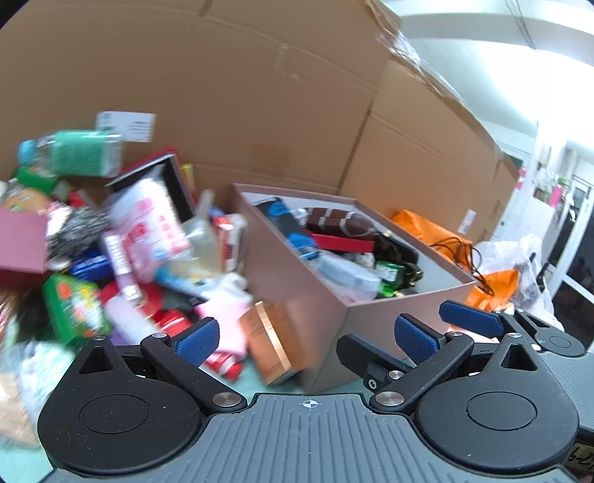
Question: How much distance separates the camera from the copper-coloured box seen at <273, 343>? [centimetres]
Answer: 25.4 centimetres

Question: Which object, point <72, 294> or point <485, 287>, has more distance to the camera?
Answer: point <485, 287>

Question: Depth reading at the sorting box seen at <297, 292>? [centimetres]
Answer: 25.9 centimetres

